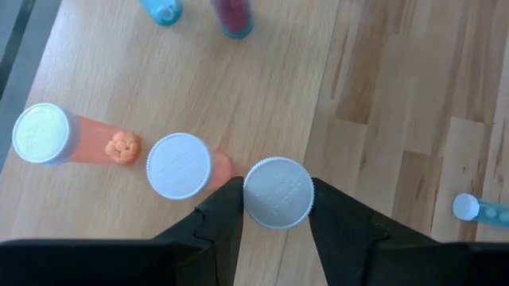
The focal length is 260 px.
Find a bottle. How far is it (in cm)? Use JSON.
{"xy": [277, 191], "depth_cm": 9.6}
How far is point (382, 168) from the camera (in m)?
0.288
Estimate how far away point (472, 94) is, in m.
0.288
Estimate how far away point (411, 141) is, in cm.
28.8
